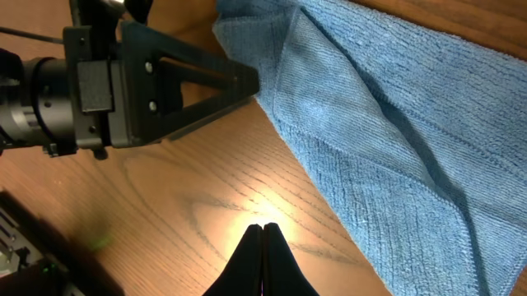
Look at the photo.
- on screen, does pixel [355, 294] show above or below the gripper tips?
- In the picture, pixel [355, 294] is below the gripper tips.
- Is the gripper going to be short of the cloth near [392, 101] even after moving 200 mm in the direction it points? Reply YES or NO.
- NO
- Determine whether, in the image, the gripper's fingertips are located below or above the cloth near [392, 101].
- The gripper's fingertips appear below the cloth near [392, 101] in the image.
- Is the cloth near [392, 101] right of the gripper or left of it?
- Right, that's it.
